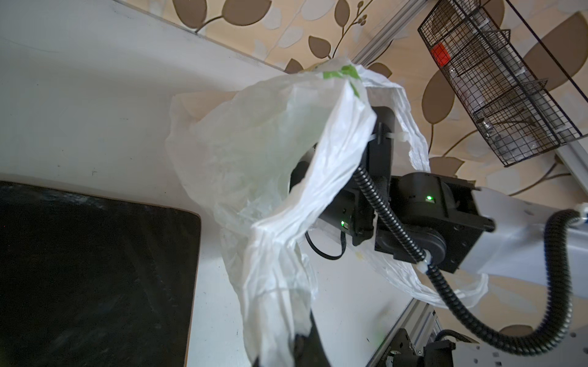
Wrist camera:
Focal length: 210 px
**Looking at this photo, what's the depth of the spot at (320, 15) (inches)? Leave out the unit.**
21.5

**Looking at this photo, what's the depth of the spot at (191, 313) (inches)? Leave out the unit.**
9.3

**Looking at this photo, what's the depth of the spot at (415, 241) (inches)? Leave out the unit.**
6.2

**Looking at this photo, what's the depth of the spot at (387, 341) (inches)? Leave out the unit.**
17.4

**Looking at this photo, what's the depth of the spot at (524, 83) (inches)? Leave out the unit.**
17.8

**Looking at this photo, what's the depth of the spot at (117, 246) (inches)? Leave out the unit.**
8.7

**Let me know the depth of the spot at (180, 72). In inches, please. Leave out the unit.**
15.1

